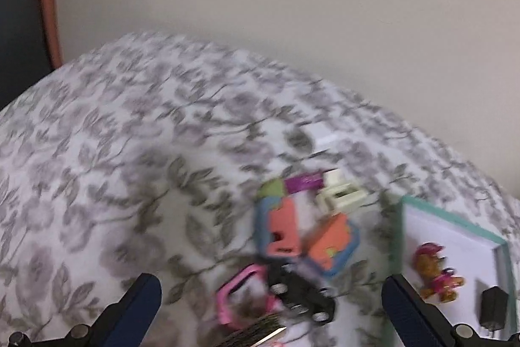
The small white charger block at <340, 195> and the bed cover at <133, 161> are 10.3 in apart.
From the image, the width of the small white charger block at <340, 195> is estimated at 1.8 in.
The estimated depth of the small white charger block at <340, 195> from the camera is 11.4 in.
